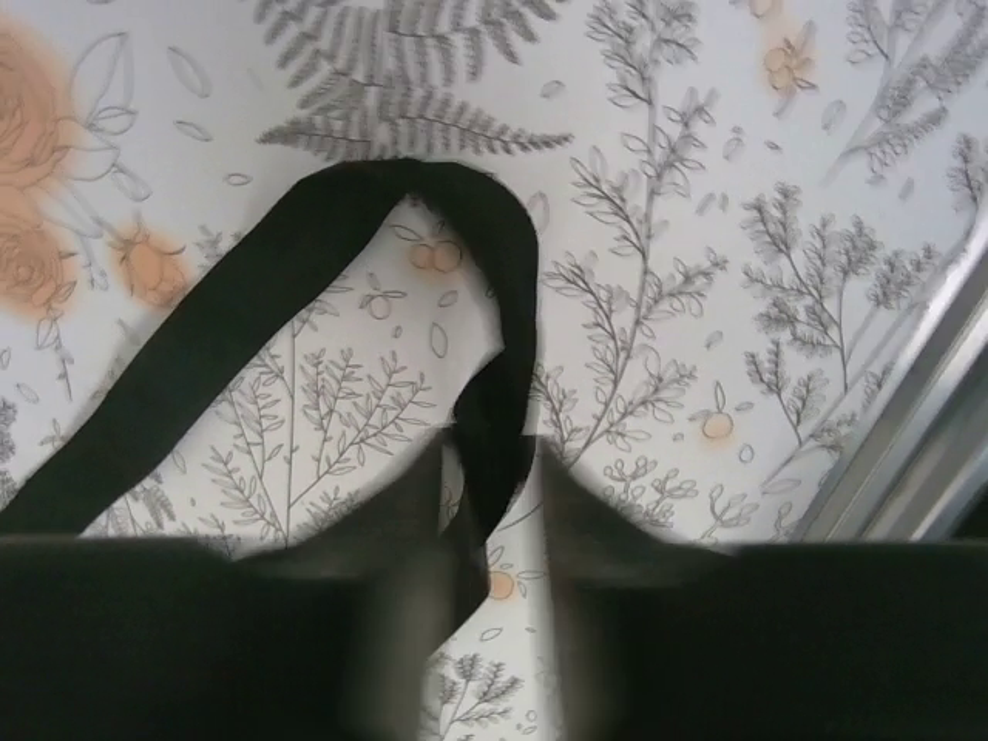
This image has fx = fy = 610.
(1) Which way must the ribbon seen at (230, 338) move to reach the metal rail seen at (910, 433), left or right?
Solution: right
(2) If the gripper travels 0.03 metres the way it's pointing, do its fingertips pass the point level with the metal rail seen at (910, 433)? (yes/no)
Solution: yes
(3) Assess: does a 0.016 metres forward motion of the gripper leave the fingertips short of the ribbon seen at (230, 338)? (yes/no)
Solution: yes
